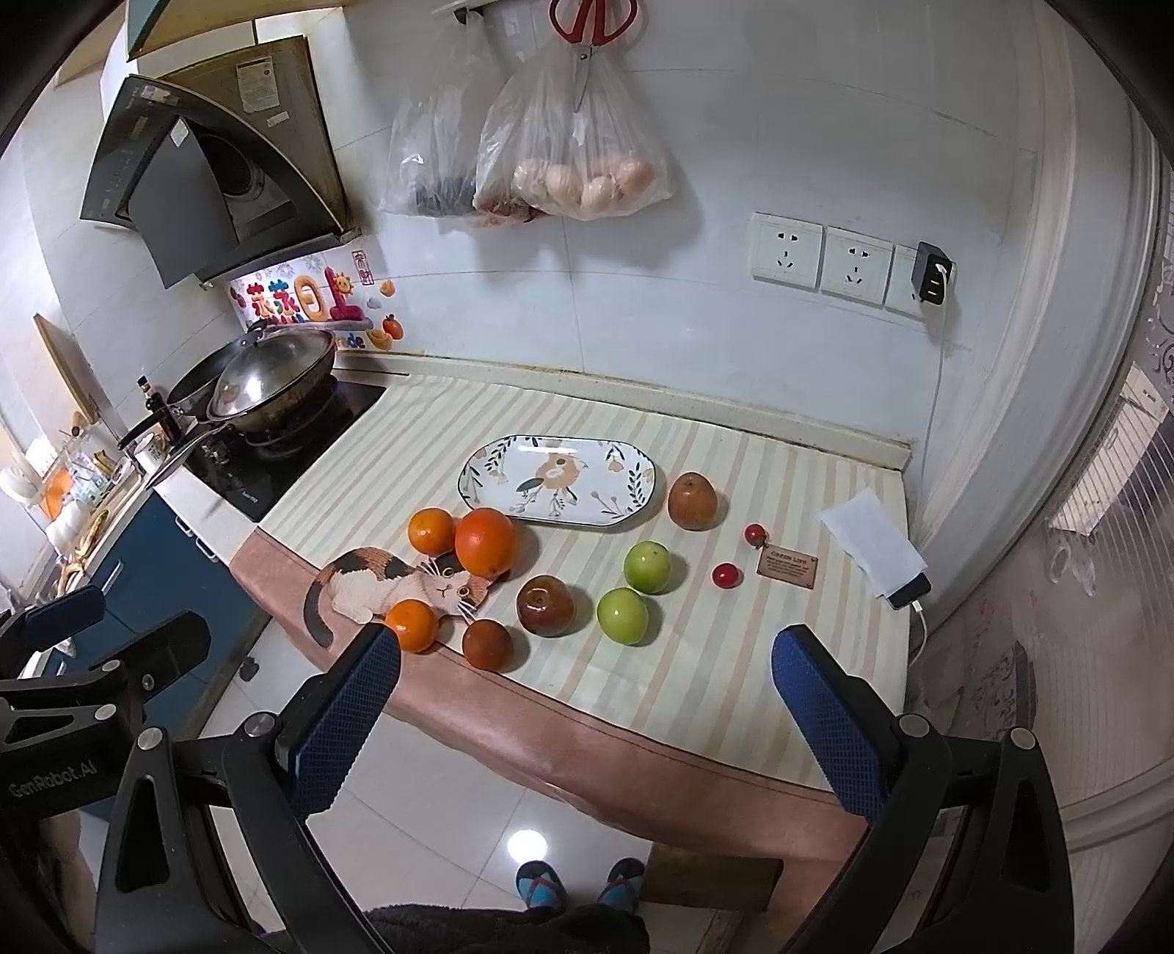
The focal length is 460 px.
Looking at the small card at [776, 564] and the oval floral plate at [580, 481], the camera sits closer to the small card.
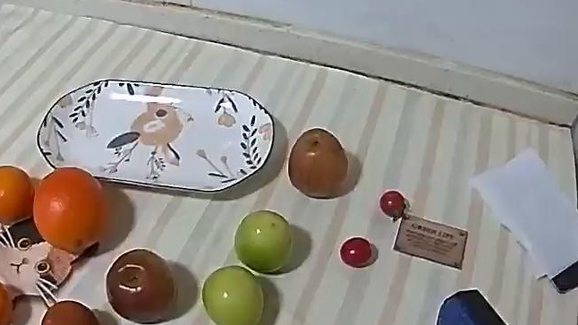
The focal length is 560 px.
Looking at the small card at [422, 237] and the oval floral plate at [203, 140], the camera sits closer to the small card.
